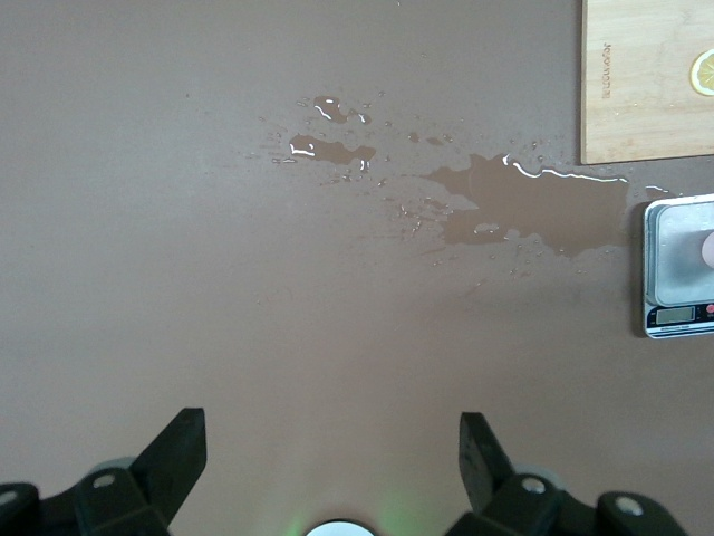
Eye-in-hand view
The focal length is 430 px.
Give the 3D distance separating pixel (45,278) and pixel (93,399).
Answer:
203 mm.
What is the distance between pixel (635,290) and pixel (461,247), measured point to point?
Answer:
273 mm.
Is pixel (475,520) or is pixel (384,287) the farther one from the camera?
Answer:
Pixel (384,287).
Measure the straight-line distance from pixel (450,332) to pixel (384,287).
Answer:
123 mm.
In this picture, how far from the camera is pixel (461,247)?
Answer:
635 mm.
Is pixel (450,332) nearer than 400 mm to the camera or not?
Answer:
No.
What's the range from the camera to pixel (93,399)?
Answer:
685 mm.
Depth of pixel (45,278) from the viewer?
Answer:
649 mm.
